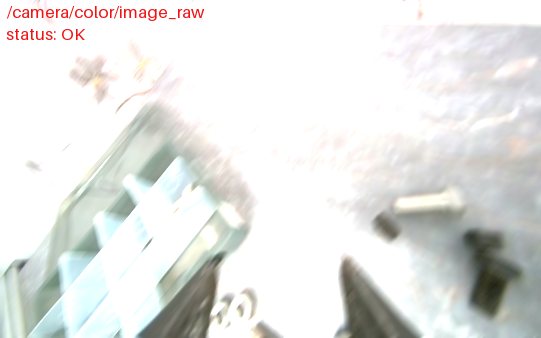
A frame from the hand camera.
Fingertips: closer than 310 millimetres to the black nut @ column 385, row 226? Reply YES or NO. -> YES
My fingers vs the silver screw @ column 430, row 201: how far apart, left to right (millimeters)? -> 150 right
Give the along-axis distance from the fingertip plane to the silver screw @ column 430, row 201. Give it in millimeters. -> 86
